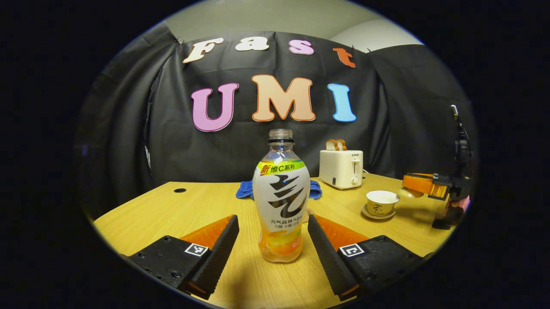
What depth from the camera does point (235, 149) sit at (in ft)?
2.540

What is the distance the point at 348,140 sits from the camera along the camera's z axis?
2.756 feet

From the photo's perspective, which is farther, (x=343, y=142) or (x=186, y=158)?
(x=186, y=158)

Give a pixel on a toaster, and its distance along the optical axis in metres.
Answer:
(341, 168), 0.515 metres

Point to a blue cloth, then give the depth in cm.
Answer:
(245, 189), 49.1 cm

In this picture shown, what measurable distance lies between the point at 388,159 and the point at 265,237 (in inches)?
45.58

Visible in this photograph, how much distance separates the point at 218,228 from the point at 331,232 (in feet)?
0.346

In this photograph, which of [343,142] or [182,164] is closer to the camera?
[343,142]

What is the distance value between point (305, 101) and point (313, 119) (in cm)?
13.7

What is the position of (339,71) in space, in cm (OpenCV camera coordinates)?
(53.2, -80.3, 83.6)

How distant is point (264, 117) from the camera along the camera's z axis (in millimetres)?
779

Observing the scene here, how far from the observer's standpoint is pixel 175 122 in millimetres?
706

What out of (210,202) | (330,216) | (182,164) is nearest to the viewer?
(330,216)

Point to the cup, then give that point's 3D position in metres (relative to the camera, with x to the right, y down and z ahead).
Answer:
[381, 202], at (0.233, 0.114, 0.218)

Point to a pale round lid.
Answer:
(410,193)

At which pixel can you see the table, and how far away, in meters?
[206, 206], 0.372 meters

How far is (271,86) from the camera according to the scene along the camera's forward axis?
0.771 meters

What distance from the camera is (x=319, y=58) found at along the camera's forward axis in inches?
31.93

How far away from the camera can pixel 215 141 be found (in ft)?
2.493

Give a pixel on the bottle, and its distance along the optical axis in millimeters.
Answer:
(281, 199), 123 millimeters

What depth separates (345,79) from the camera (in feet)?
2.755

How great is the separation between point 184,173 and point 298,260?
2.771 ft

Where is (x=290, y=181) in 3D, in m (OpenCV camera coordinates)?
(0.014, 0.026, 0.122)
